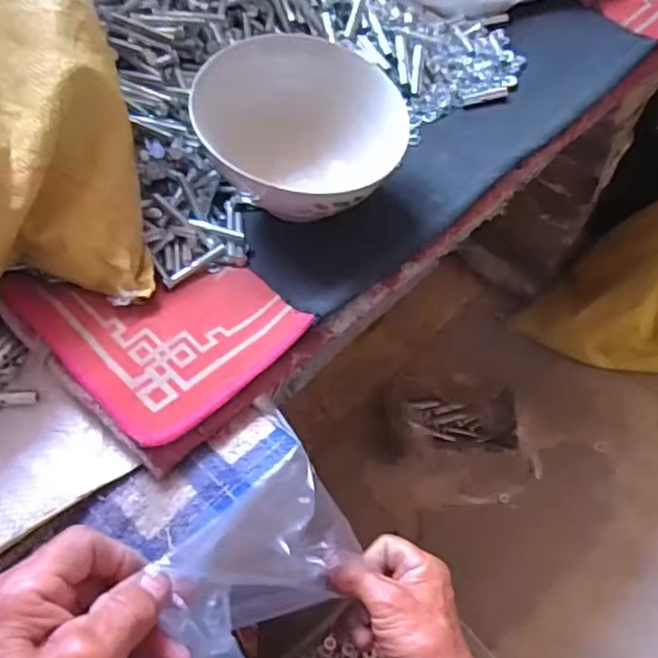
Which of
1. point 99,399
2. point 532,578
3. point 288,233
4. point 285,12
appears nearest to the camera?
point 99,399

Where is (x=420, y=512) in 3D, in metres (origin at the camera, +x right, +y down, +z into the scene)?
(0.130, 0.259, 0.807)

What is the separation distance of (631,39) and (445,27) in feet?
0.626

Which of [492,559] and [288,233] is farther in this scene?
[492,559]

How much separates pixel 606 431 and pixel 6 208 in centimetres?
87.3

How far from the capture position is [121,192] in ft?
1.455

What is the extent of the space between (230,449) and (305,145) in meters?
0.247

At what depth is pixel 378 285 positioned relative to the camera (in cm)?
46.8

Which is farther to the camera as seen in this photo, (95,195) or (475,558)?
(475,558)

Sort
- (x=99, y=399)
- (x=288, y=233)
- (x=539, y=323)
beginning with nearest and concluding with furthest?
(x=99, y=399), (x=288, y=233), (x=539, y=323)

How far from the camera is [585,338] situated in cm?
93.1

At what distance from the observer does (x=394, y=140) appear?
46.7 cm

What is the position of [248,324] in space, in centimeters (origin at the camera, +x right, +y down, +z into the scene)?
(-5.6, 0.0, 43.6)

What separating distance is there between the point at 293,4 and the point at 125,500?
0.475 meters

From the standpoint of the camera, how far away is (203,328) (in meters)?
0.434

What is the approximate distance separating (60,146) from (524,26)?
48.3cm

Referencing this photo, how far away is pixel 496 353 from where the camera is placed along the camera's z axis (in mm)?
998

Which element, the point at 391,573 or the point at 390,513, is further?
the point at 390,513

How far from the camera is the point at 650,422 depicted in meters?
0.946

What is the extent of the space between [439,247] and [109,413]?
0.925 feet

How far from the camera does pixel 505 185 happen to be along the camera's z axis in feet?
1.783

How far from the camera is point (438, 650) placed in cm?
35.2

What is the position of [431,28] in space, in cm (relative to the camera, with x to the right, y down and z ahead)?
(10.3, -28.5, 62.8)
